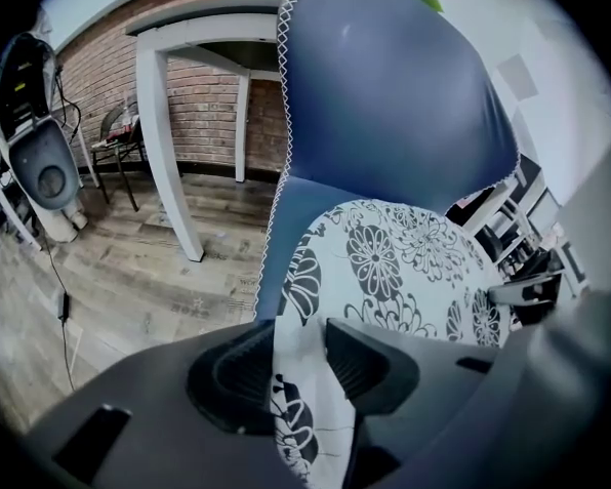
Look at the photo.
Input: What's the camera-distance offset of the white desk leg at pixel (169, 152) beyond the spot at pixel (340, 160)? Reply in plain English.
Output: I'd say 6 cm.
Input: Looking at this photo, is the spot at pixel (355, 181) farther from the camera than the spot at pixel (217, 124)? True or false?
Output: false
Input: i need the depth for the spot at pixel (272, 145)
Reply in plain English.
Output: The spot at pixel (272, 145) sits about 89 cm away.
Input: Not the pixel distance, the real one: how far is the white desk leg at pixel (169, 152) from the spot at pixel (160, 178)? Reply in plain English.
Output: Around 7 cm.
